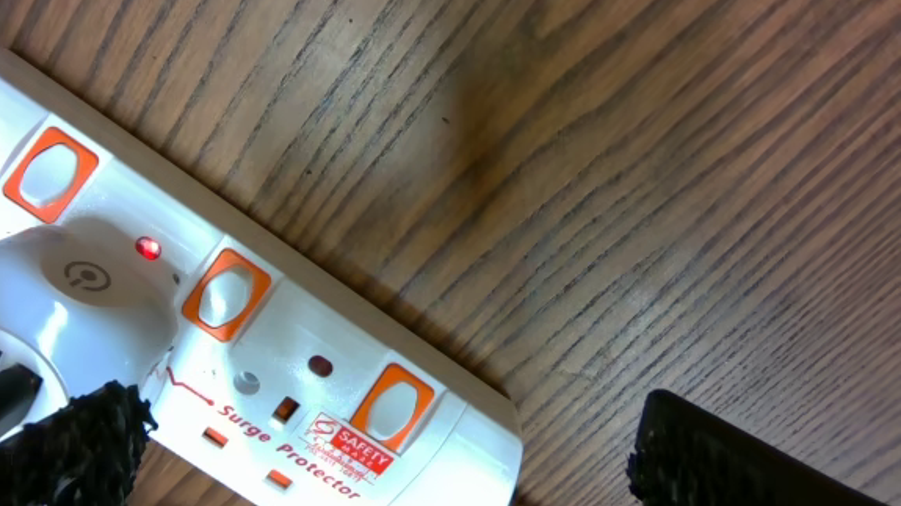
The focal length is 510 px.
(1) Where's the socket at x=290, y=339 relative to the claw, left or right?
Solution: Left.
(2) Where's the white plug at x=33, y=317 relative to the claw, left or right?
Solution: Left.
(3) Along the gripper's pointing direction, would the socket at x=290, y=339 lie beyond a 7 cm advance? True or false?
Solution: False.
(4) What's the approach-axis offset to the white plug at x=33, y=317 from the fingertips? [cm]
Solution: 1.3 cm.
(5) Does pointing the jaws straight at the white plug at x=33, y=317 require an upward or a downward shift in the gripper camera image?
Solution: Up.
